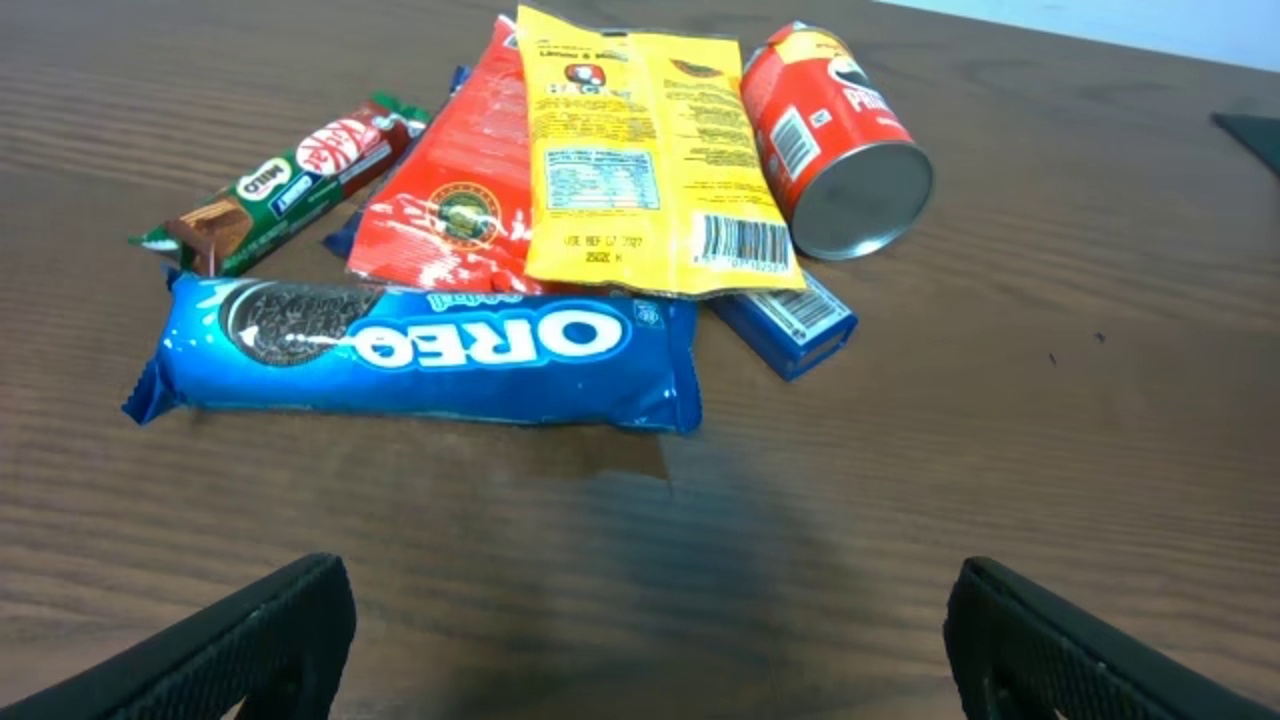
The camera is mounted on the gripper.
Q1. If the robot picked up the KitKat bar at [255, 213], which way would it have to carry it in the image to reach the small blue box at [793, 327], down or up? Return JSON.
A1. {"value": "down"}

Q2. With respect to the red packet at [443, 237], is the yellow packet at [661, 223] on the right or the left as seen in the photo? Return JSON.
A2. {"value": "right"}

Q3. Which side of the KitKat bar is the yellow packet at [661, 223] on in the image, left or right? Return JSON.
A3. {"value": "right"}

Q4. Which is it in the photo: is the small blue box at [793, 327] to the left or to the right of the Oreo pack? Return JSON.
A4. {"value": "right"}

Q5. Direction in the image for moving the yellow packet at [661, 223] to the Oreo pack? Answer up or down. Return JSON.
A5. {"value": "down"}

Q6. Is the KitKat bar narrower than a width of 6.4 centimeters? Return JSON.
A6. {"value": true}

